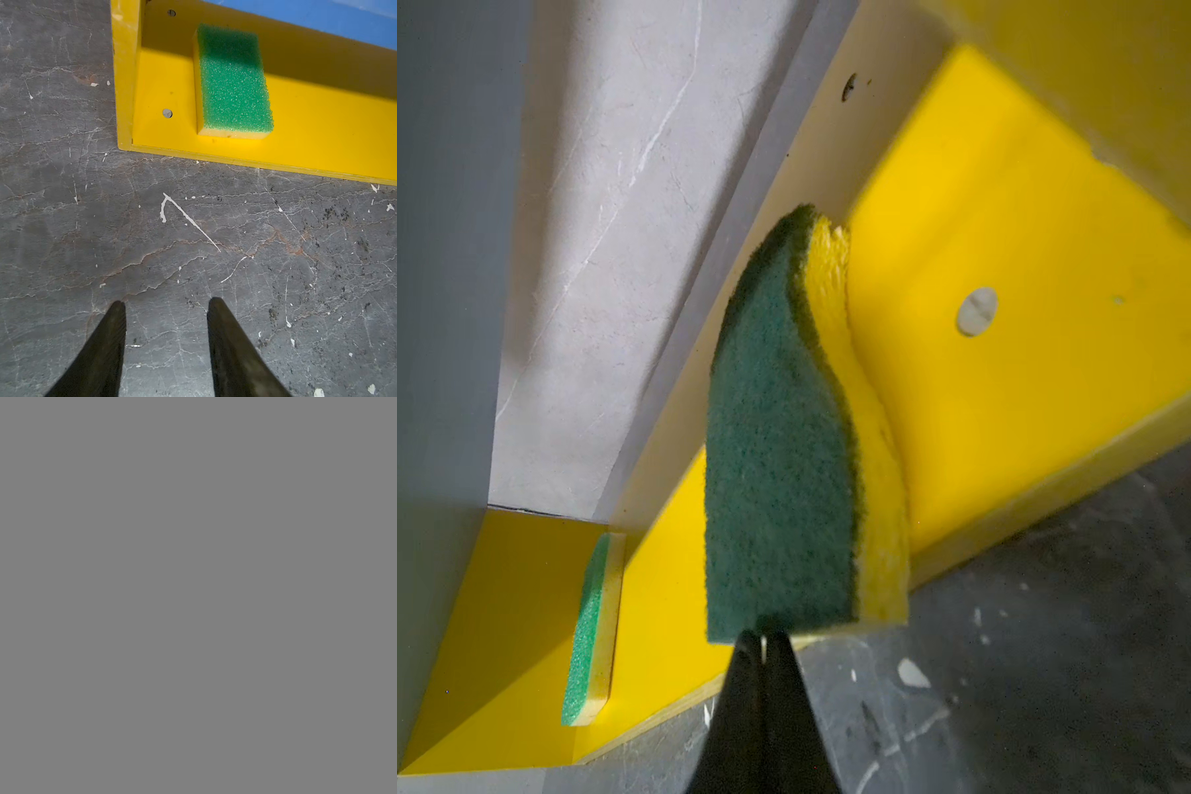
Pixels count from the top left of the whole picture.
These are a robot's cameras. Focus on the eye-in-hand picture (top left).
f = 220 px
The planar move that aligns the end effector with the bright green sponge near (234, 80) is 7 centimeters to the right and 8 centimeters up.
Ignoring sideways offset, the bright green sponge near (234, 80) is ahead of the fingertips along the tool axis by 17 centimeters.
